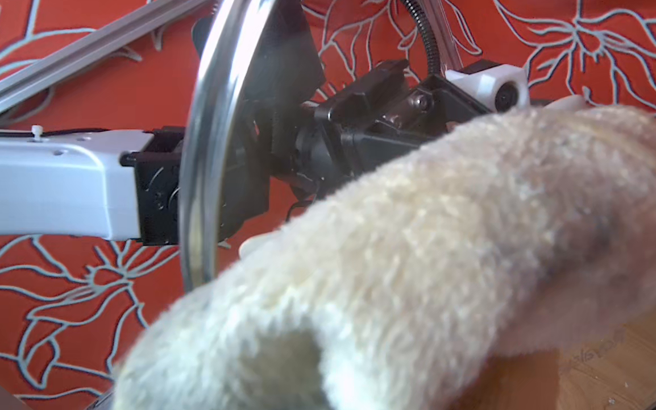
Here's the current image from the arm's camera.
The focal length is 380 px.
Of the point at (256, 312) and the point at (647, 380), the one with the larger depth is the point at (647, 380).
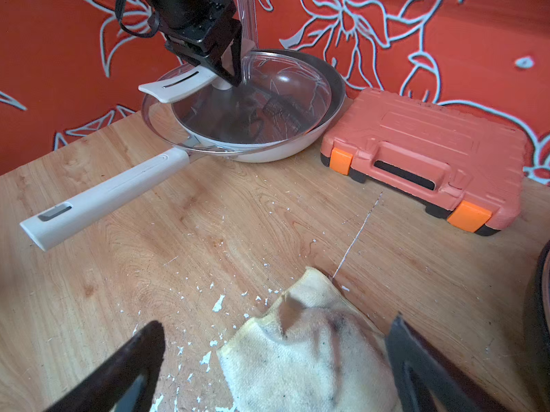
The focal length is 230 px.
Of the point at (42, 142) and the point at (59, 19), the one with the larger depth is the point at (42, 142).
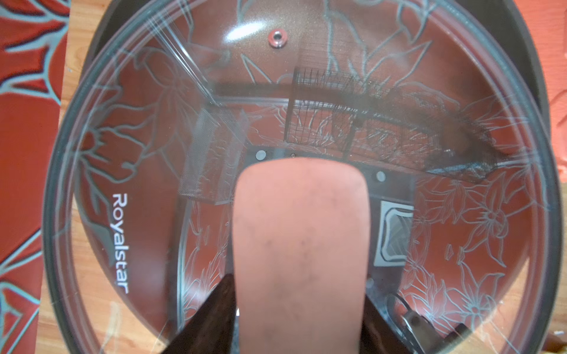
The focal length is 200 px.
Of the point at (55, 171) and the point at (70, 93), the one with the larger depth is the point at (70, 93).
